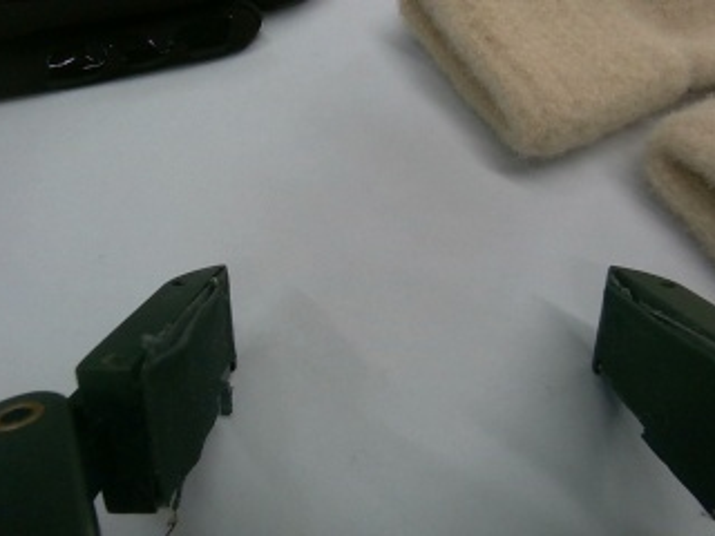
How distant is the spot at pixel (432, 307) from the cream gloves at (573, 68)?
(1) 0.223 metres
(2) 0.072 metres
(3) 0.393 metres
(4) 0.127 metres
2

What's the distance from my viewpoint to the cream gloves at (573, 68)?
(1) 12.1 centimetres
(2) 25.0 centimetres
1

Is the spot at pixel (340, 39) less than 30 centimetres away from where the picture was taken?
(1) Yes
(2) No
1

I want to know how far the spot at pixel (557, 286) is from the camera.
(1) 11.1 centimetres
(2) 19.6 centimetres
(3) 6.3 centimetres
1

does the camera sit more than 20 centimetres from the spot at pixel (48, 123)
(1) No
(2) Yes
1

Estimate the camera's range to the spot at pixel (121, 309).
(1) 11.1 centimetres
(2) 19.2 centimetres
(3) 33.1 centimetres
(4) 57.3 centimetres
1

